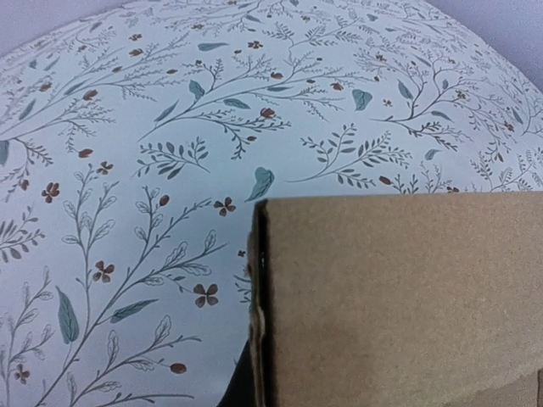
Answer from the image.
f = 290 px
Question: Need the closer of the spot at (170, 215) and the spot at (120, 128) to the camera.
(1) the spot at (170, 215) (2) the spot at (120, 128)
Answer: 1

Question: Need the closer of the spot at (166, 55) and the spot at (355, 192) to the camera.
(1) the spot at (166, 55) (2) the spot at (355, 192)
Answer: 2

Question: Need the closer of the spot at (133, 298) and the spot at (74, 81) to the camera.
(1) the spot at (74, 81) (2) the spot at (133, 298)
Answer: 2

